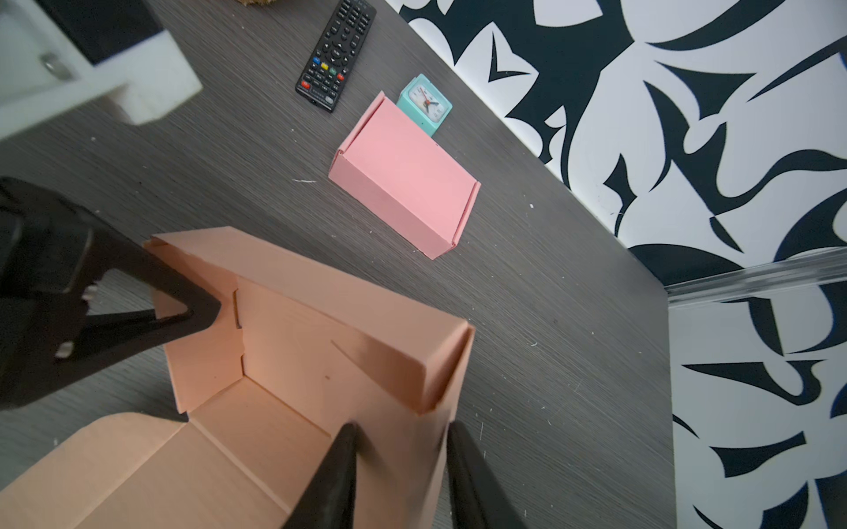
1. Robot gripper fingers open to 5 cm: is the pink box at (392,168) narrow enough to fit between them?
no
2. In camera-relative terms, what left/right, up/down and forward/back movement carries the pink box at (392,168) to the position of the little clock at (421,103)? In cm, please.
3.5 cm to the right, then 10.1 cm up, then 7.2 cm forward
